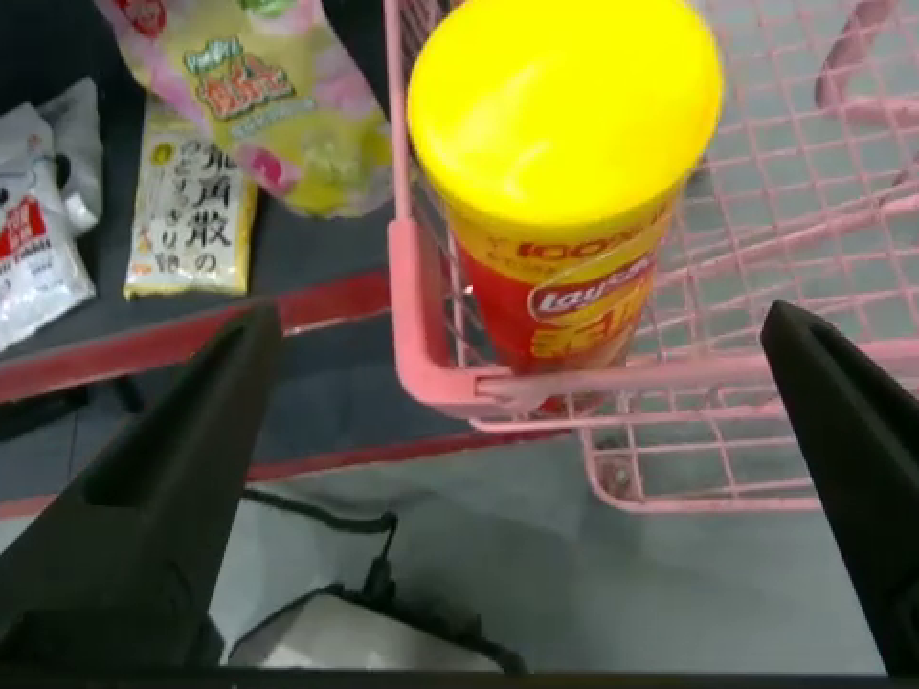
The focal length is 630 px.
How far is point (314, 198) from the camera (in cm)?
51.7
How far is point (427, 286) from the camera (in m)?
0.25
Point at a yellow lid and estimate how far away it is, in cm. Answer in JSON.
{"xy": [569, 87], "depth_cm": 13.2}
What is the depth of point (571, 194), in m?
0.13
